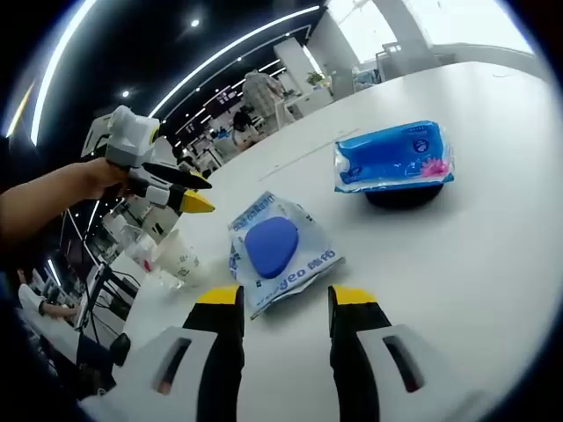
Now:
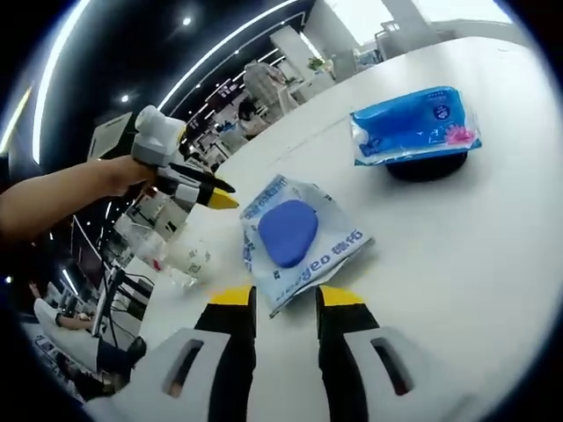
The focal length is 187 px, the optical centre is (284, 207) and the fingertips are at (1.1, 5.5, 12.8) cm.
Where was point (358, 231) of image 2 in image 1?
[331, 250]
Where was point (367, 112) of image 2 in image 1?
[351, 143]
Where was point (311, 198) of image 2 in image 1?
[295, 216]
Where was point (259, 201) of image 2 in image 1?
[248, 215]
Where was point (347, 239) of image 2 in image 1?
[322, 257]
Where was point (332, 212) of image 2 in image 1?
[311, 231]
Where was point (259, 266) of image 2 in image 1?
[243, 275]
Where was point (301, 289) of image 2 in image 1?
[278, 297]
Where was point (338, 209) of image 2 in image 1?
[317, 229]
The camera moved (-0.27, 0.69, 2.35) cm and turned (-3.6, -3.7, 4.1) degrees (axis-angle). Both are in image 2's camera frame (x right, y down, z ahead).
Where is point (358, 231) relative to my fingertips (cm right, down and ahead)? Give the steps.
Same point in image 1: (331, 250)
Lens distortion: too large to triangulate
Estimated depth ~ 14.4 cm
Right of the camera ~ 6.0 cm
Down from the camera ~ 2.0 cm
Offset = (right, down, depth) - fingertips = (6.0, 2.0, 14.4) - (1.1, 5.5, 12.8) = (4.9, -3.5, 1.6) cm
Would the fingertips close on that exact spot? no
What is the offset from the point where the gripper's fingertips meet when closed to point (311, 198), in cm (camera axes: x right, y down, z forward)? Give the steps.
Same point in image 1: (295, 216)
Lens distortion: small
Corrected for the turn = (295, 216) rotated by (3.6, 3.7, -4.1) degrees = (307, 203)
Parallax in y = 203 - 198 = 5 px, too small to triangulate
Estimated depth ~ 22.6 cm
Right of the camera = (x - centre x) * depth / focal length = (311 - 284) * 22.6 / 187 = 3.3 cm
Down from the camera = (y - centre y) * depth / focal length = (198 - 207) * 22.6 / 187 = -1.1 cm
Offset = (right, down, depth) - fingertips = (3.3, -1.1, 22.6) - (1.1, 5.5, 12.8) = (2.2, -6.6, 9.8) cm
Would the fingertips close on that exact spot? no
